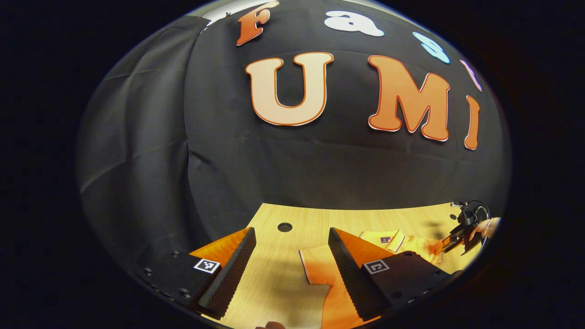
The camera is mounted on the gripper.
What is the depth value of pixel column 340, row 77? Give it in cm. 36.0 cm
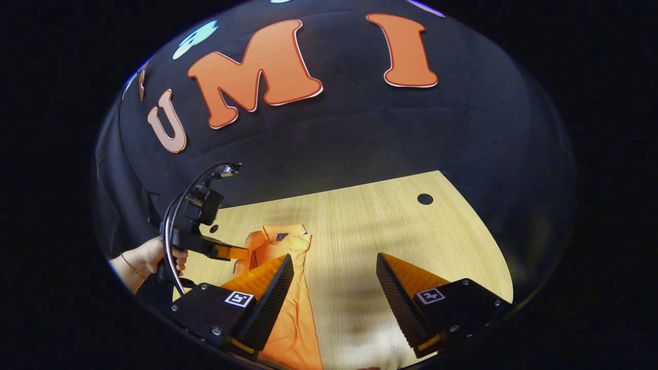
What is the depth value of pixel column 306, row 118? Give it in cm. 39.5 cm
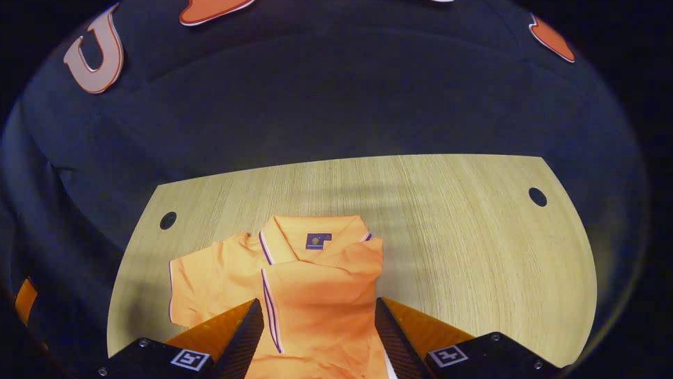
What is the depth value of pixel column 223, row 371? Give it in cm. 5.1 cm
